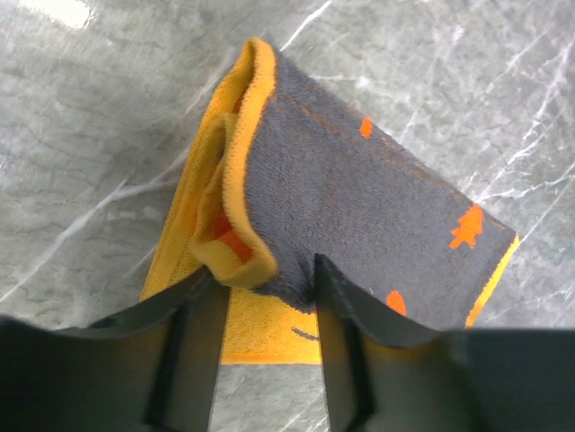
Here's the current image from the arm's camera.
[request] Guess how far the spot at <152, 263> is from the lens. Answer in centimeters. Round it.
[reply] 15 cm
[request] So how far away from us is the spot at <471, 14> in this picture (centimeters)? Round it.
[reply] 20 cm
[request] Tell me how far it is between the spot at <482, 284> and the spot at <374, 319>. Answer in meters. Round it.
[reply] 0.26 m
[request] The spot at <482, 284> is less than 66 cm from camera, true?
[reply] Yes
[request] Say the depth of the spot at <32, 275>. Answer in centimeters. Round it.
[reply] 13 cm
